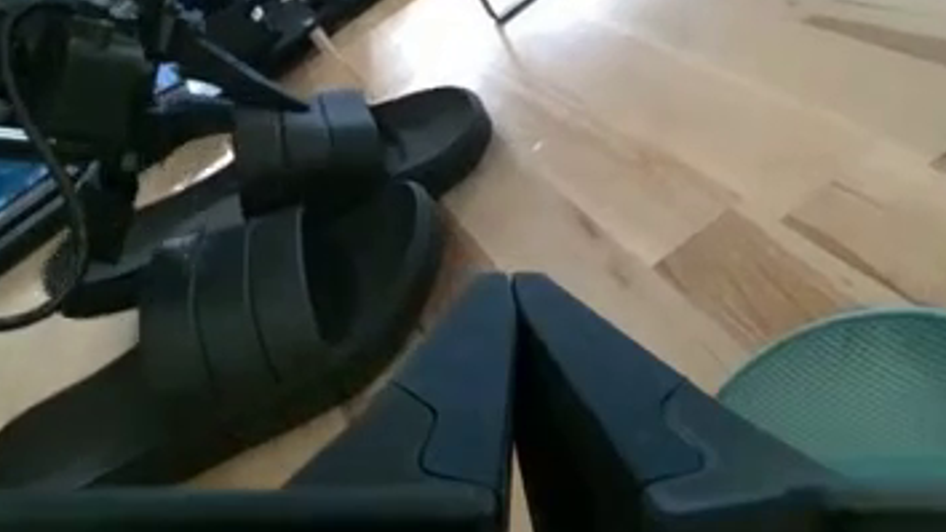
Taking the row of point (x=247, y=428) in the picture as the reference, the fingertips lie above it.
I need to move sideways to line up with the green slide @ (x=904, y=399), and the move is 10.5 cm right.
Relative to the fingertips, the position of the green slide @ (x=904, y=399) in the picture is lower.
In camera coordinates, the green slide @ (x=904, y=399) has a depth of 21.3 cm.
